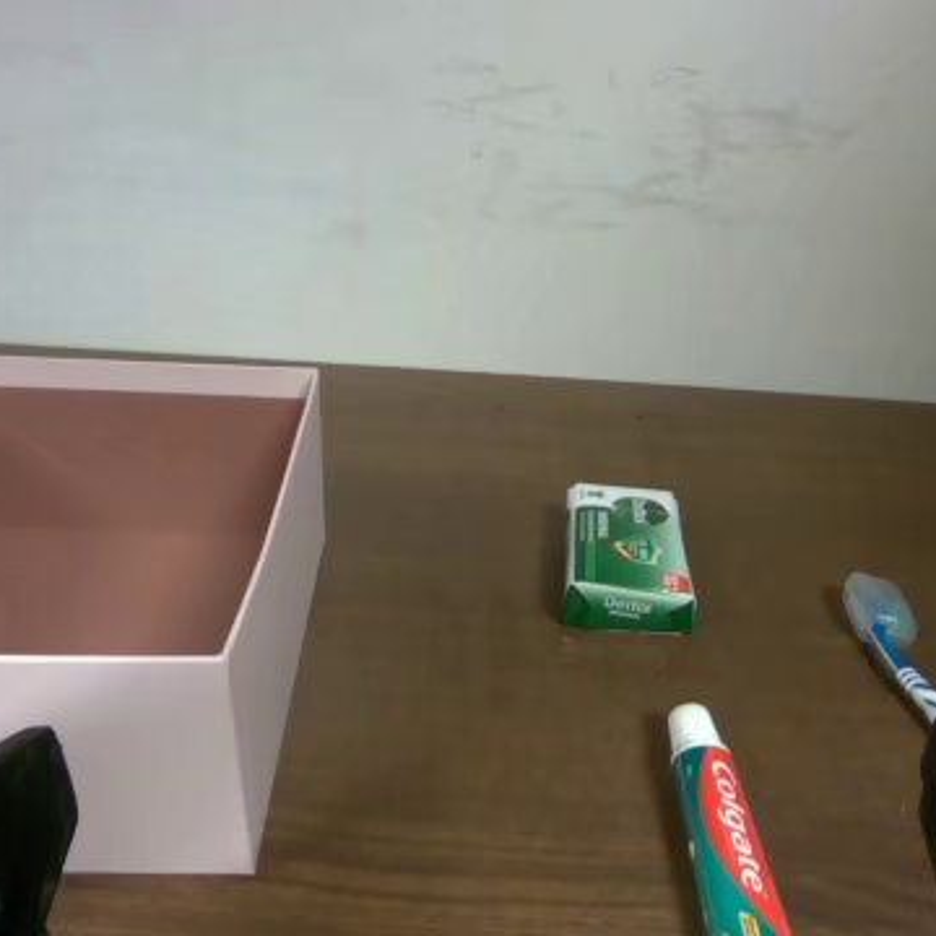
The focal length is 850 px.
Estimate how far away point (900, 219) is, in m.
0.575
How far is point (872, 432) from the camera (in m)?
0.579
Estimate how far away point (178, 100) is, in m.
0.543
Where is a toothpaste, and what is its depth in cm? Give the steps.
Pixel: (729, 859)
Edges: (687, 834), (749, 815)
Span in pixels = √((749 - 687)² + (834 - 815)²) = 65 px
True span ≈ 2.1 cm
Depth = focal length · true span / span in pixels = 850 · 2.1 / 65 = 27.5 cm
